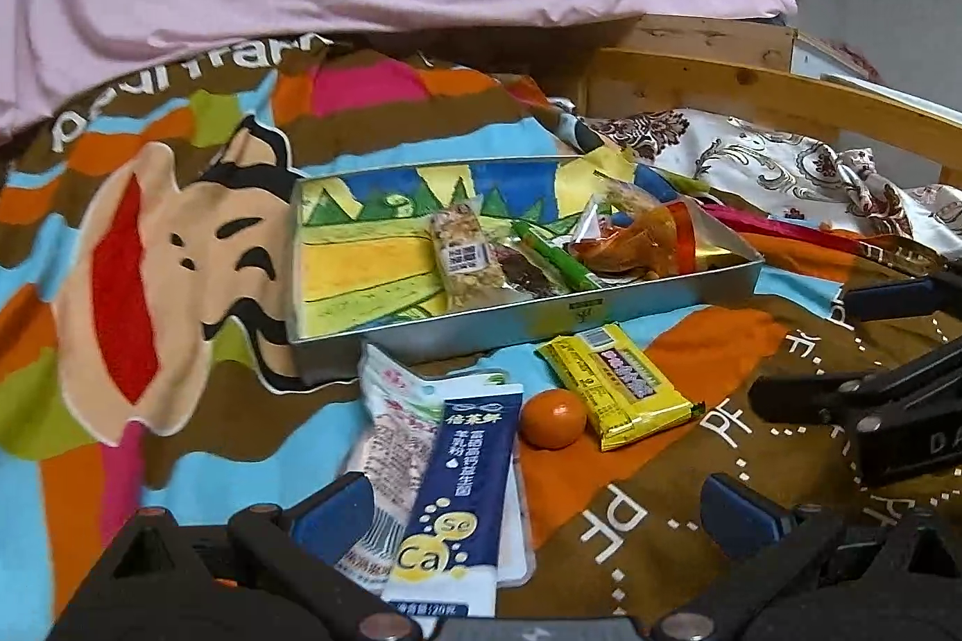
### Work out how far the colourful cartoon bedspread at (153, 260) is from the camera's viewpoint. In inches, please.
11.5 in

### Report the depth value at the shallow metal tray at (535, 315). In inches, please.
12.5 in

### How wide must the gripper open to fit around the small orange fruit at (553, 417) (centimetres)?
3.4 cm

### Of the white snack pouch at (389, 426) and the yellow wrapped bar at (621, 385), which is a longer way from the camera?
the yellow wrapped bar

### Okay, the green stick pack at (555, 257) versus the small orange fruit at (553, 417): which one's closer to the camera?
the small orange fruit

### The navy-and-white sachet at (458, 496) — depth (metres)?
0.205 m

